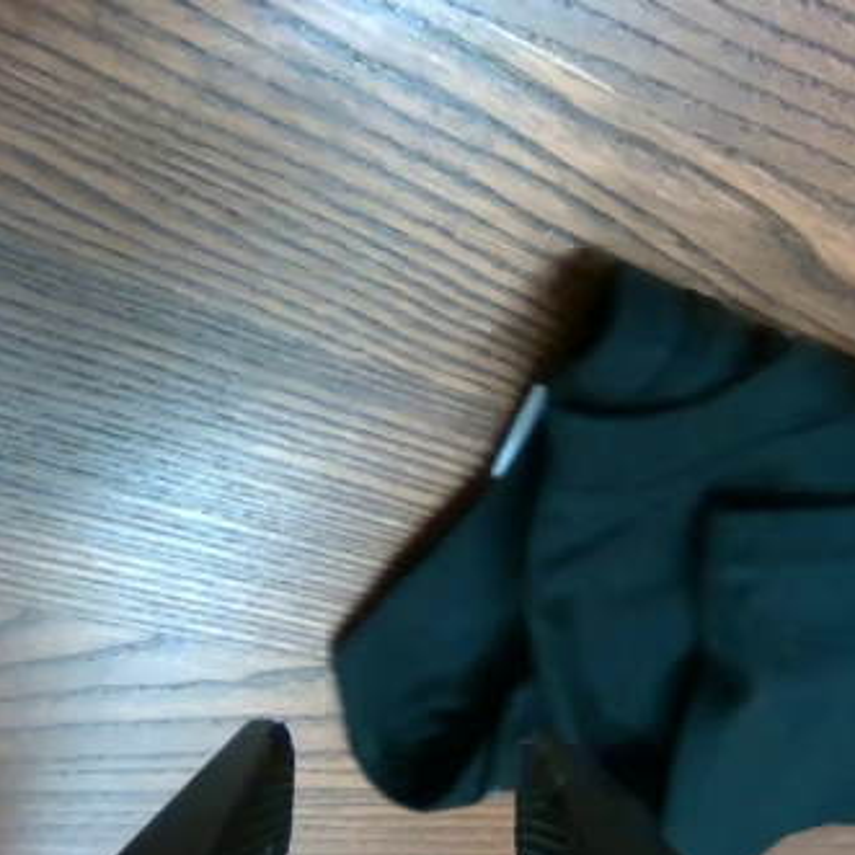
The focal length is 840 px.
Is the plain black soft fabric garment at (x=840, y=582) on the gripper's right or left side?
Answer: Right.
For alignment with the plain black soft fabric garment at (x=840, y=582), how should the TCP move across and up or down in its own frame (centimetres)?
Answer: It's 12.7 cm to the right and 6.6 cm down.
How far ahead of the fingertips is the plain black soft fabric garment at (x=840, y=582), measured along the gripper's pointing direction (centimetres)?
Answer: 13.5 cm from the fingertips.
